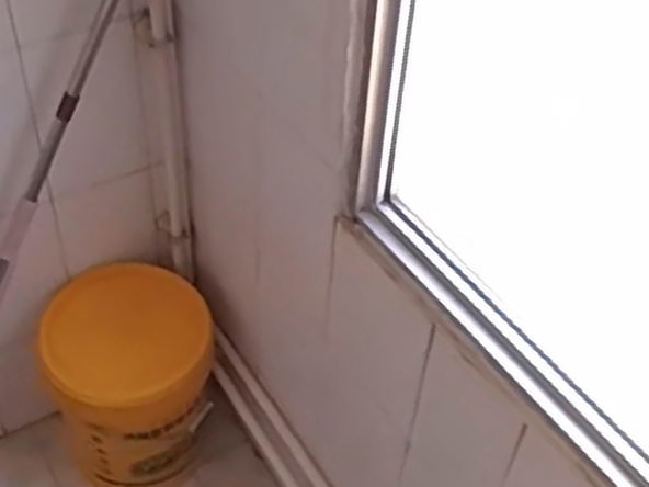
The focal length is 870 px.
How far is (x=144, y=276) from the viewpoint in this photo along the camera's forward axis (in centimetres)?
139.4

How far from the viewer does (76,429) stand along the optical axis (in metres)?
1.61

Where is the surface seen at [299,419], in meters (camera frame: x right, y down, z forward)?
(-0.042, 0.296, 1.475)

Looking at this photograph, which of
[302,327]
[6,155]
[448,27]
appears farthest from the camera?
[302,327]

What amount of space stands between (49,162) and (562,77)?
2.401 feet

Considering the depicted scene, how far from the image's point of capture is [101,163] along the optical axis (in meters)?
1.37

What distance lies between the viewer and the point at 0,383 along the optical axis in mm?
1519

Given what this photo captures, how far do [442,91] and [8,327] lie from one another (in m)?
0.88

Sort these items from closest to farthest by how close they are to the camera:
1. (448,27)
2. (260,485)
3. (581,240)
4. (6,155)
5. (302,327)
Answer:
(448,27) → (581,240) → (6,155) → (302,327) → (260,485)

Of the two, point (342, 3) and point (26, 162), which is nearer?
point (342, 3)

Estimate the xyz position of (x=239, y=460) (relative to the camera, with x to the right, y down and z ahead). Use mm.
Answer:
(-163, 415, 1666)

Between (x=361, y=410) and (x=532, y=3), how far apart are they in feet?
2.28

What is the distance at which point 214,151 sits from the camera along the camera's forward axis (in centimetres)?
146.8

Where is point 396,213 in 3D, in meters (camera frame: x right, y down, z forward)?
(0.083, -0.036, 1.062)

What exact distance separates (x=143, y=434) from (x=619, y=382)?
75.7 centimetres

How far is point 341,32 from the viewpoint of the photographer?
945 mm

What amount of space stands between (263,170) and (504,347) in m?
0.50

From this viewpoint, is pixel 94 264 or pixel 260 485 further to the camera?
pixel 260 485

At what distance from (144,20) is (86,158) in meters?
0.24

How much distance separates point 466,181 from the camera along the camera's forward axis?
104.0cm

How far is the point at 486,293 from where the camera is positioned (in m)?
1.10

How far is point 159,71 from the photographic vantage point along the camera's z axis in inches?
52.55
